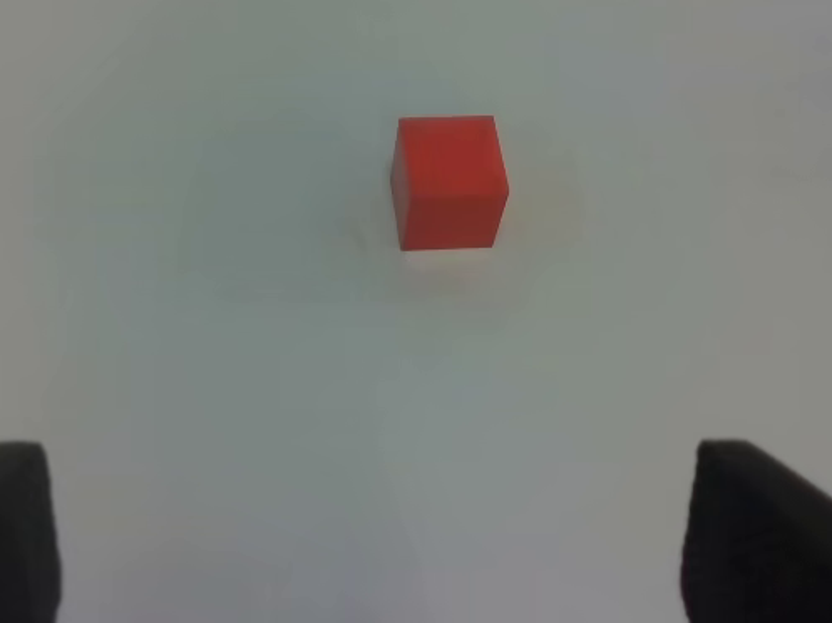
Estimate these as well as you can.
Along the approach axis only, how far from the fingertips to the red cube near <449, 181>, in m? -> 0.261 metres
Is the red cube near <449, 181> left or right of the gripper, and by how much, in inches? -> right by 1.4 inches
